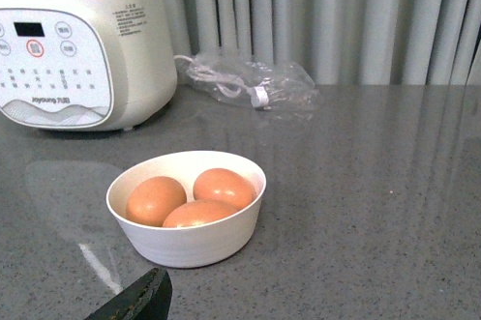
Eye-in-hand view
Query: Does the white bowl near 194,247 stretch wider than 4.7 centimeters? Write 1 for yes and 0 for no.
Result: 1
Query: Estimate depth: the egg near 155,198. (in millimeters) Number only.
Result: 286
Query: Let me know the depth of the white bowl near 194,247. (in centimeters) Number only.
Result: 25.6
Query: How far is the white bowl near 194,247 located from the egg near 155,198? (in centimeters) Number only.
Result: 5.7
